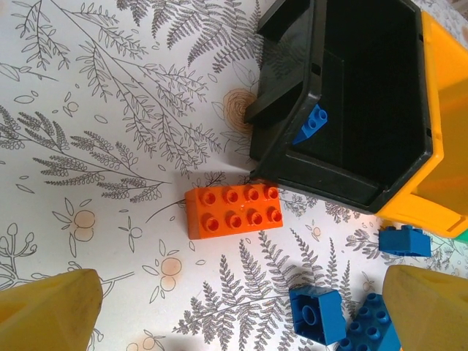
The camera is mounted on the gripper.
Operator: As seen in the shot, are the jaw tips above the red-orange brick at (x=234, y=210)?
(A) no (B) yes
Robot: A
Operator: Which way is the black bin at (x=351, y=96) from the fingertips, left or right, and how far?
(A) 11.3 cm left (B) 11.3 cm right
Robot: B
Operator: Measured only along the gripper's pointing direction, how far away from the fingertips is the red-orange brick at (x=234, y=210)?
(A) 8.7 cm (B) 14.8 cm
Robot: A
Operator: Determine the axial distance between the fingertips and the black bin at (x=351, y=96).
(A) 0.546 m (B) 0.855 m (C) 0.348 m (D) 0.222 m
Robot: D
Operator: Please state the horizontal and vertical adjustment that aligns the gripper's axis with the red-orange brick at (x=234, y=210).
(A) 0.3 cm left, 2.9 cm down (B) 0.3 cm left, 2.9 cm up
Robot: A
